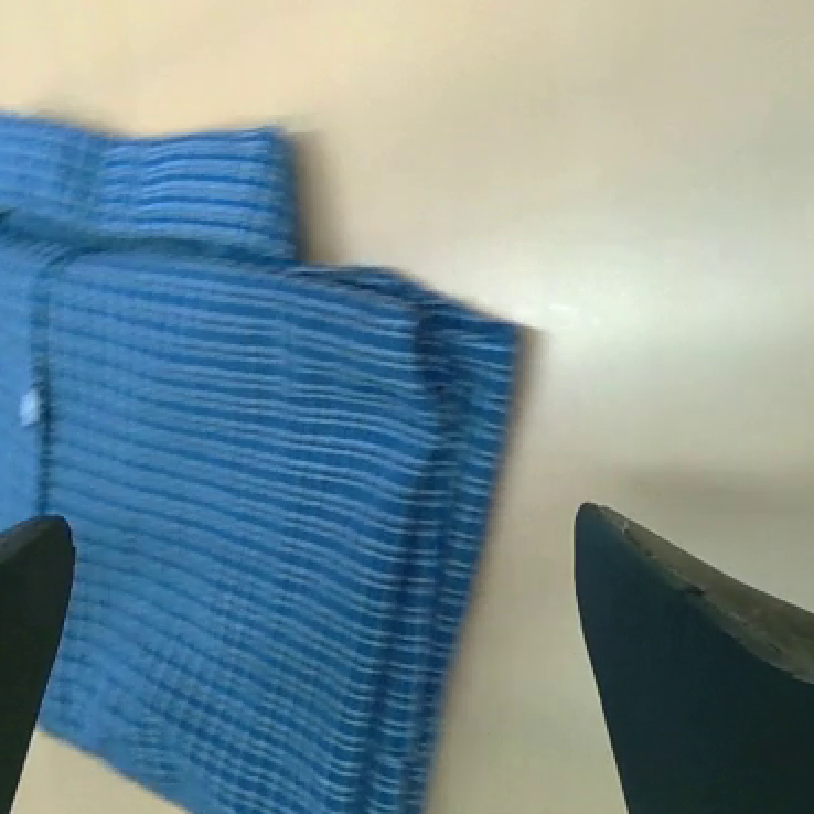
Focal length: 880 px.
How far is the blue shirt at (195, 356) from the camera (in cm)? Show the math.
Actual span ≈ 23.7 cm
Endpoints: (111, 765), (242, 130)
Span in pixels = √((242 − 111)² + (765 − 130)²) = 648 px
Distance = focal length × actual span / span in pixels = 880 × 23.7 / 648 = 32.2 cm
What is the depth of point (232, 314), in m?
0.282
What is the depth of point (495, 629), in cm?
26.7
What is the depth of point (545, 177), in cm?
24.6
